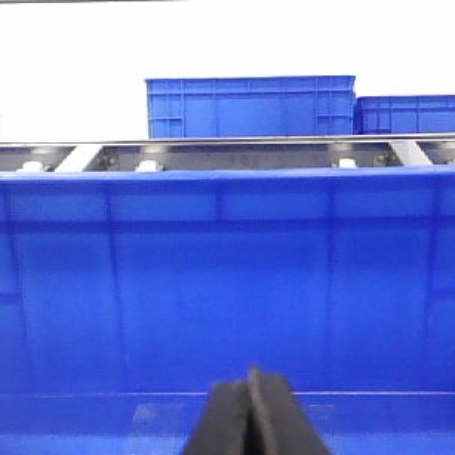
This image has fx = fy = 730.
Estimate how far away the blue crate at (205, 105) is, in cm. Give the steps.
Real span ~ 42.5 cm
Opposite edges: (149, 109), (353, 105)
Span in the image = sqrt((353 - 149)**2 + (109 - 105)**2) = 204 px
Distance = focal length * real span / span in the image = 730 * 42.5 / 204 = 152.1 cm
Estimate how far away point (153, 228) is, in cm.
46.2
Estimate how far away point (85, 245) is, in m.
0.467
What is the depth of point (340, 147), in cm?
114.1
